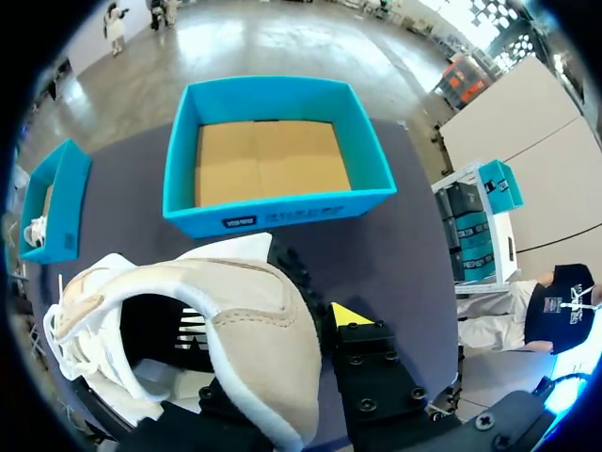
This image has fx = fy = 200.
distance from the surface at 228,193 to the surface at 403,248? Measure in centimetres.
43.1 centimetres
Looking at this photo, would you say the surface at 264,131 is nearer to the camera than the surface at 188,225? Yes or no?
No
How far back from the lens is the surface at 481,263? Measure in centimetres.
93.8 centimetres
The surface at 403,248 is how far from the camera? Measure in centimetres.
47.0 centimetres
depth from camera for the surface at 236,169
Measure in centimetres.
39.0 centimetres
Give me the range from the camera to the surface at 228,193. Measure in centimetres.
37.4 centimetres
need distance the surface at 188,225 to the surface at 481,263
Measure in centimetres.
146.3 centimetres
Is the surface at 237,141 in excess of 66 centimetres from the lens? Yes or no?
No
